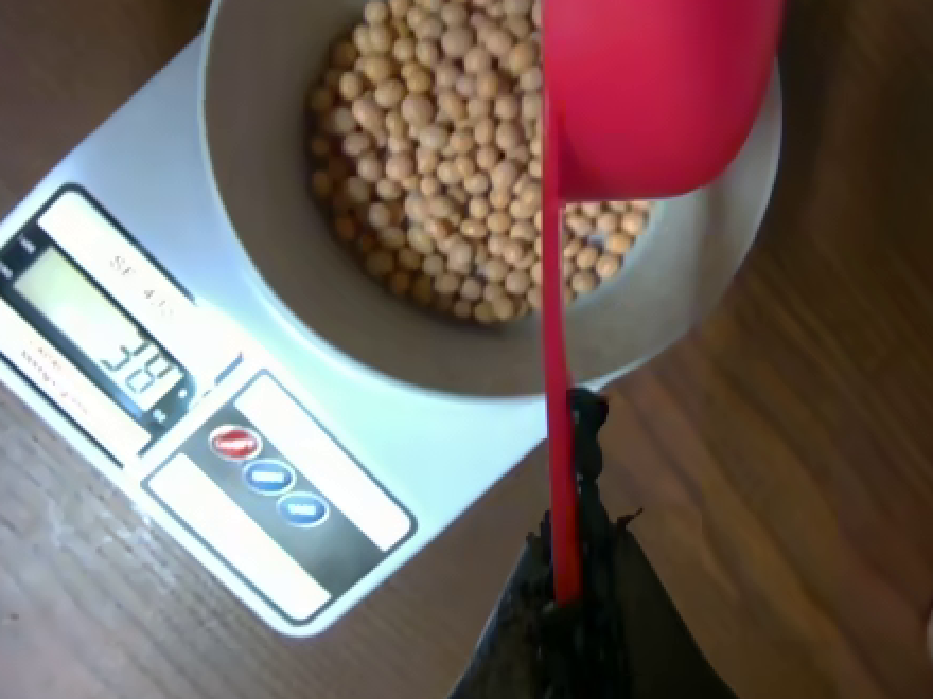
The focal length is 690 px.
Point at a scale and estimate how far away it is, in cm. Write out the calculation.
Position in the image: (304, 464)
Edges: (58, 167), (416, 549)
Apparent size = √((416 − 58)² + (549 − 167)²) = 524 px
Real size ≈ 15.1 cm
Distance from the camera = focal length × real size ÷ apparent size = 690 × 15.1 ÷ 524 = 19.9 cm
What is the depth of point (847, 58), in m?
0.233
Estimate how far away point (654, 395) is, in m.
0.240
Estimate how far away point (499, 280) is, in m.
0.185
